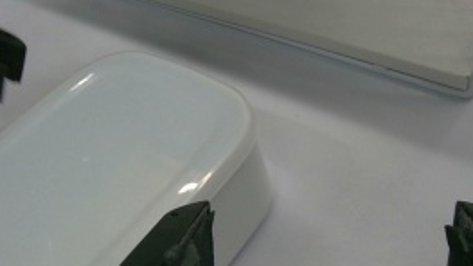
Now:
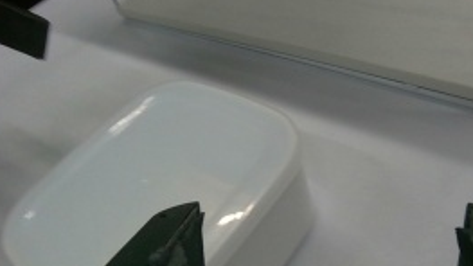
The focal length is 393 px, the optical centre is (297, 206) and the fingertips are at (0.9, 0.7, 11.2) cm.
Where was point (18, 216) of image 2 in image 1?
out of view
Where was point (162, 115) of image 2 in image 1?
[108, 88]
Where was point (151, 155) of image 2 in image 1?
[94, 131]
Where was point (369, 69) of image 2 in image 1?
[337, 47]
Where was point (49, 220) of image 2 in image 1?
out of view
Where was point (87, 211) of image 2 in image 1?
[20, 191]
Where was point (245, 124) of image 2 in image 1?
[196, 99]
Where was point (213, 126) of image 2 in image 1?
[162, 100]
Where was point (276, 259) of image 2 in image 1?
[232, 242]
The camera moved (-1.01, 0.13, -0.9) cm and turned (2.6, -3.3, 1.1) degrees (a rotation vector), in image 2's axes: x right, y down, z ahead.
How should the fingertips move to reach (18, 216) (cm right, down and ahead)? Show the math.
In image 1: out of view, so can't triangulate
Depth ≈ 18.3 cm
Right of the camera ≈ -13.2 cm
Down from the camera ≈ 0.5 cm
Offset = (right, down, depth) − fingertips = (-13.2, 0.5, 18.3) − (0.9, 0.7, 11.2) = (-14.1, -0.2, 7.1) cm
Is that point where the fingertips would close? no
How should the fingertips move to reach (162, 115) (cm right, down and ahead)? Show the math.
In image 1: (108, 88)
Lens distortion: small
With the camera's turn undone = (108, 88) rotated by (-2.6, 3.3, -1.1) degrees = (135, 113)
Parallax in x = 135 − 162 = -27 px
Pixels from centre = 135 − 297 = -162 px
Depth = (focal length × move right − pixels from centre × move ahead) ÷ parallax = (393 × (-1.01) − (-162) × (-0.9)) ÷ (-27) = (-396.93 − 145.8) ÷ (-27) = -542.73 ÷ (-27) = 20.1 cm
Right of the camera = (x − centre x) × depth ÷ focal length = (162 − 297) × 20.1 ÷ 393 = -6.9 cm
Down from the camera = (y − centre y) × depth ÷ focal length = (115 − 206) × 20.1 ÷ 393 = -4.7 cm
Offset = (right, down, depth) − fingertips = (-6.9, -4.7, 20.1) − (0.9, 0.7, 11.2) = (-7.8, -5.4, 8.9) cm
Is that point where the fingertips would close? no
